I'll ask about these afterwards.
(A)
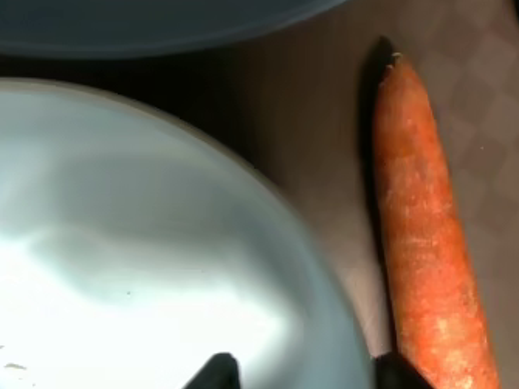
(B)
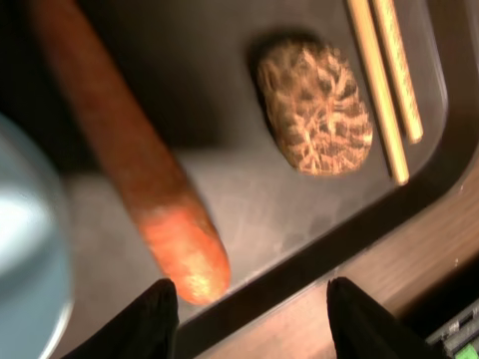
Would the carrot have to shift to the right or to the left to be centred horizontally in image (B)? Right
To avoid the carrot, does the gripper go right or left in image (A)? Left
